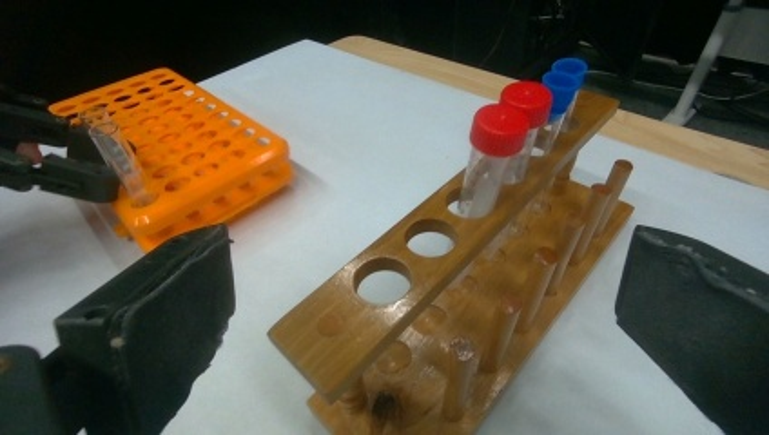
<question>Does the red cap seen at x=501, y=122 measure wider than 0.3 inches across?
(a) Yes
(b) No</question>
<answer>a</answer>
